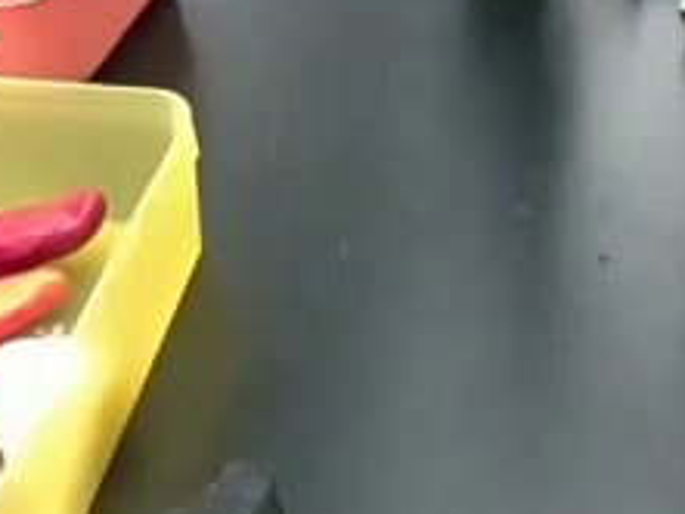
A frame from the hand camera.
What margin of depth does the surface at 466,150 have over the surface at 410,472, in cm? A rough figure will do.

12 centimeters farther.

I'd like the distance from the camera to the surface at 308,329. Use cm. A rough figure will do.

It's 40 centimeters away.

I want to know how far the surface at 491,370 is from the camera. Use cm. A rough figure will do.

The camera is 38 centimeters from the surface at 491,370.

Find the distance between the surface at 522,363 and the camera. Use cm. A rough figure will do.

Roughly 38 centimeters from the viewpoint.

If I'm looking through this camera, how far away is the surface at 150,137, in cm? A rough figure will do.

I'd estimate 41 centimeters.

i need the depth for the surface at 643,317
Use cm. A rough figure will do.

I'd estimate 39 centimeters.

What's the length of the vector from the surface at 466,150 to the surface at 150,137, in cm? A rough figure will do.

Approximately 15 centimeters.

